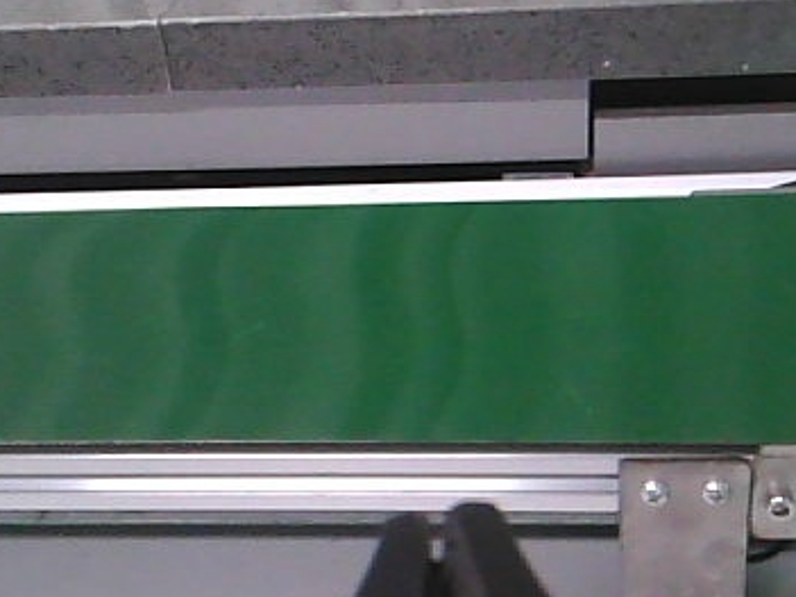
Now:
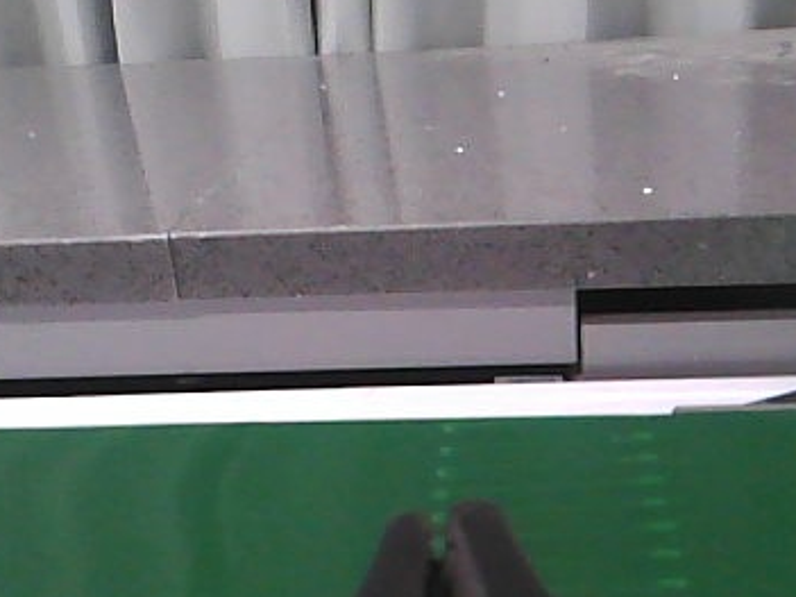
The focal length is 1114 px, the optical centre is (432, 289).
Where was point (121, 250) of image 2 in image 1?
[110, 37]
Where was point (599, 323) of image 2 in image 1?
[614, 116]
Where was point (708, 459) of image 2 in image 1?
[726, 240]
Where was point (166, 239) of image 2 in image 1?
[157, 25]
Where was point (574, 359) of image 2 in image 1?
[586, 155]
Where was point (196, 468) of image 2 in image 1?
[195, 250]
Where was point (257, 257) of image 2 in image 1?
[254, 45]
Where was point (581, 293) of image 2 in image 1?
[595, 85]
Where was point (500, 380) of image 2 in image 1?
[508, 176]
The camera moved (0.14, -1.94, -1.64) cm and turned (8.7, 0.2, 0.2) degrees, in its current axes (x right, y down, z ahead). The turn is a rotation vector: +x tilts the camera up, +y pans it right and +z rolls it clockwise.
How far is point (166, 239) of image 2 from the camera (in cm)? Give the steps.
Same point in image 1: (157, 25)
Lens distortion: small
Corrected for the turn = (157, 25) rotated by (-8.7, -0.2, -0.2) degrees = (159, 200)
Parallax in y = 200 - 239 = -39 px
Pixels from centre = 200 - 289 = -89 px
Depth = (focal length × move down - pixels from centre × move ahead) / parallax = (1114 × (-1.94) - (-89) × (-1.64)) / (-39) = (-2161.16 - 145.96) / (-39) = -2307.12 / (-39) = 59.2 cm
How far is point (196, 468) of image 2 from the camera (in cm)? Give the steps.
Same point in image 1: (195, 250)
Lens distortion: small
Corrected for the turn = (195, 250) rotated by (-8.7, -0.2, -0.2) degrees = (190, 421)
Parallax in y = 421 - 468 = -47 px
Pixels from centre = 421 - 289 = 132 px
Depth = (focal length × move down - pixels from centre × move ahead) / parallax = (1114 × (-1.94) - 132 × (-1.64)) / (-47) = (-2161.16 - (-216.48)) / (-47) = -1944.68 / (-47) = 41.4 cm
